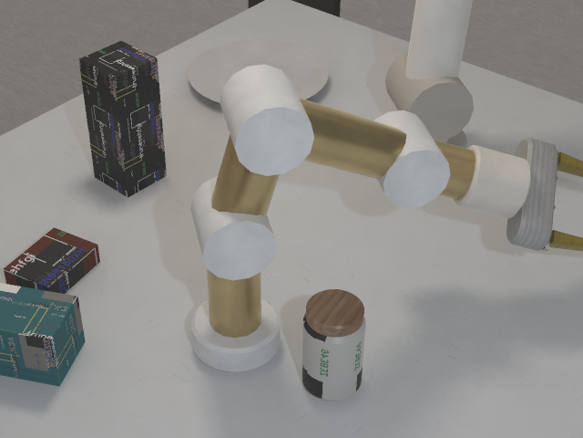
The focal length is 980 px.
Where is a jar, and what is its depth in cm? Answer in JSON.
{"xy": [333, 344], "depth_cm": 97.0}
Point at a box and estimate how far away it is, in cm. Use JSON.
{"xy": [124, 117], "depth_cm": 123.8}
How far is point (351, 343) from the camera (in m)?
0.974
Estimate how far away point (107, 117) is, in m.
1.250
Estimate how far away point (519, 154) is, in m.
1.108
